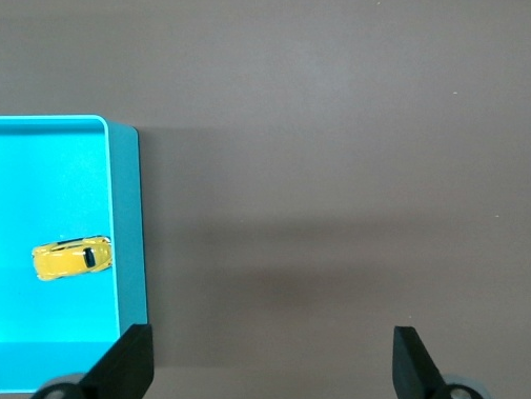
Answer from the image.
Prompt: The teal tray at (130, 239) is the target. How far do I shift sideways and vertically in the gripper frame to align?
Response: 19.7 centimeters to the left; 4.0 centimeters down

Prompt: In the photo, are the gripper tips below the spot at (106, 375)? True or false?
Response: false

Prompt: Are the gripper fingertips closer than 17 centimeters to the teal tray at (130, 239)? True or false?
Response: false

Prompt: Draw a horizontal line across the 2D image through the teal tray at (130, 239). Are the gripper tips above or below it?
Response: below

